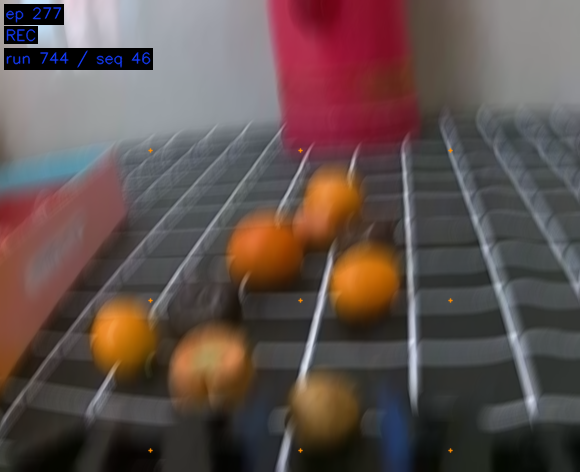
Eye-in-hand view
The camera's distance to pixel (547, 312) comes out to 200 millimeters.
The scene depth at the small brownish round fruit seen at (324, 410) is 149 millimeters.
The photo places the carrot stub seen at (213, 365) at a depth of 175 millimeters.
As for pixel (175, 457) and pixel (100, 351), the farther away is pixel (100, 351).
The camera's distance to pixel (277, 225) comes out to 250 millimeters.
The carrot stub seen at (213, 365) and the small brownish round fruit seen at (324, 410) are 48 millimeters apart.
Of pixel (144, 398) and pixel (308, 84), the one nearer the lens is pixel (144, 398).
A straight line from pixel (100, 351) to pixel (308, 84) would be 321 millimeters long.
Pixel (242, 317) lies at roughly 238 millimeters from the camera.
